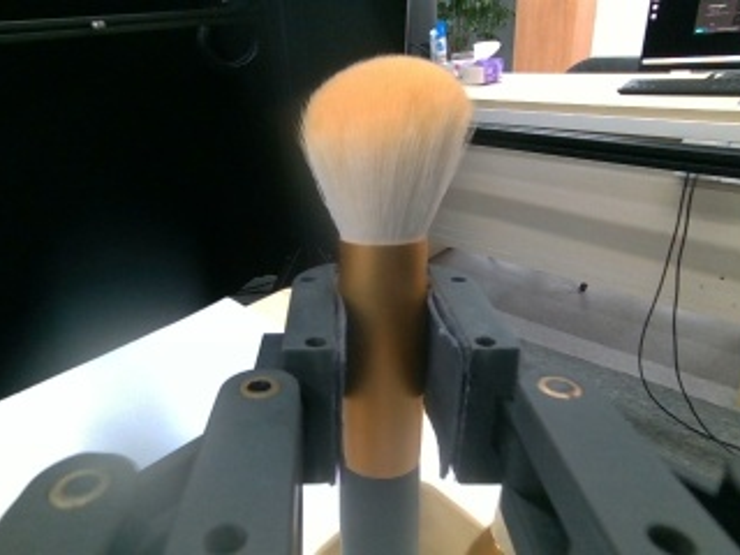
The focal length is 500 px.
Prompt: I want to know how far point 720,137 is from point 447,255.
A: 28.7 centimeters
B: 46.3 centimeters
C: 74.9 centimeters
D: 121.1 centimeters
Response: D

Prompt: How far is point 151,297 from point 454,253?
A: 86.9 centimeters
B: 227.2 centimeters
C: 53.7 centimeters
D: 140.5 centimeters
Response: D

Prompt: For point 720,137 and point 454,253, which is farther from the camera?
A: point 454,253
B: point 720,137
Response: A

Prompt: So how far is point 165,502 from point 38,190?
A: 35.1 centimeters
B: 61.3 centimeters
C: 107.0 centimeters
D: 20.1 centimeters
Response: C

Prompt: what's the gap in depth from point 165,502 to point 507,237
A: 152.5 centimeters
B: 235.8 centimeters
C: 364.4 centimeters
D: 98.7 centimeters
Response: A

